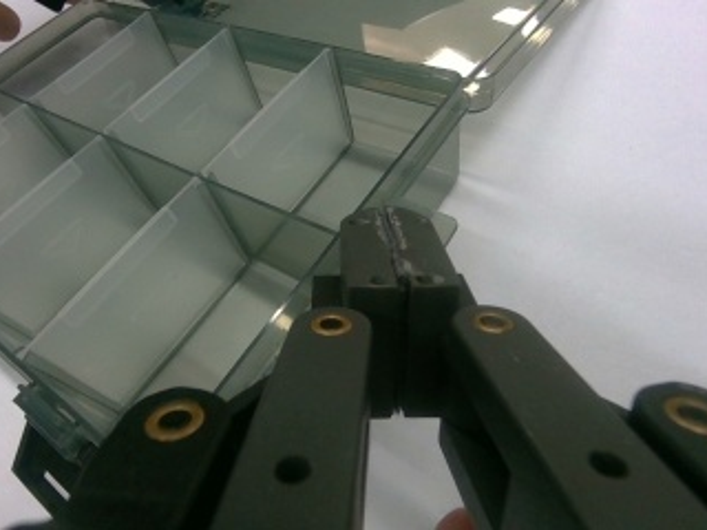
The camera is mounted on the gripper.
the divided tray near x=102, y=208 depth (from camera): 16.3 cm
the point at x=294, y=208 or the point at x=290, y=374 farther away: The point at x=294, y=208
distance camera to the point at x=155, y=378: 14.6 cm
shallower of the point at x=577, y=142 and the point at x=425, y=312: The point at x=425, y=312
depth to the point at x=626, y=250: 14.6 cm
